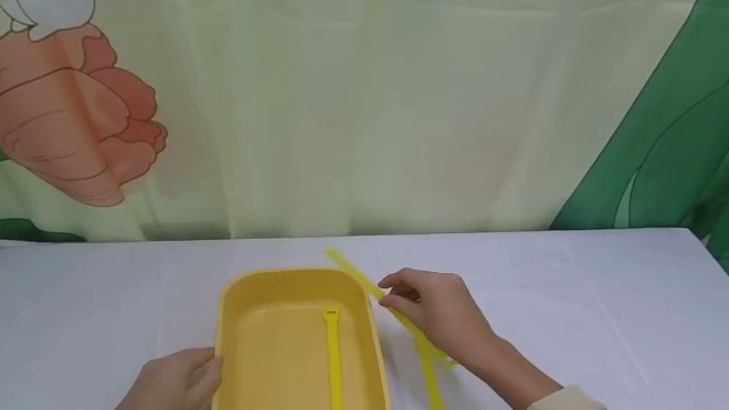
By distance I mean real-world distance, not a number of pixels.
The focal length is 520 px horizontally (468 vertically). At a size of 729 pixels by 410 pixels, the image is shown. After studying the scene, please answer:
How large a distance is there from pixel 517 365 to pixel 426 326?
8.7 centimetres

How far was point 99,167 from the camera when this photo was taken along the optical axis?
24.79 inches

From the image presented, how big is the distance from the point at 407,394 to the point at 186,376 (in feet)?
0.775

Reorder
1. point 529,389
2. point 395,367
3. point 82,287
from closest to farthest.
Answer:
point 529,389 < point 395,367 < point 82,287

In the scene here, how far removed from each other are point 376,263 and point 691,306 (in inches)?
16.10

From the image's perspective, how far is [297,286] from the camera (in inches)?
22.17

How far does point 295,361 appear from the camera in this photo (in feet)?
1.821

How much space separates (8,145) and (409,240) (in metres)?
0.547

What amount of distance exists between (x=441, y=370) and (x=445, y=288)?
0.474ft

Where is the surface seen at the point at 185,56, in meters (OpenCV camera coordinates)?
(-0.188, -0.169, 0.570)

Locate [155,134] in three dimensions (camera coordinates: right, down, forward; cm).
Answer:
(-25.8, -9.4, 65.2)

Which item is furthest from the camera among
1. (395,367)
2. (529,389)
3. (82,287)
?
(82,287)

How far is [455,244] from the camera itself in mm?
772

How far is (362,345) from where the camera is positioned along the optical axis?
0.570 meters

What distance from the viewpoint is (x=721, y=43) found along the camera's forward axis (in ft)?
1.976

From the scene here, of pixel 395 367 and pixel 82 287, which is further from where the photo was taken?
pixel 82 287

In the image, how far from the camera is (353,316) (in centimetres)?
59.4

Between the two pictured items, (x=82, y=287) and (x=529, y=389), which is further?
(x=82, y=287)

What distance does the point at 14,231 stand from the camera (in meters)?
0.719

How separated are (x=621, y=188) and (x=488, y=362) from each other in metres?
0.441

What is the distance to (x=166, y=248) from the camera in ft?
2.285

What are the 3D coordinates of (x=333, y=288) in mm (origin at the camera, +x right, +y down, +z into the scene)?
(-34, 104, 565)
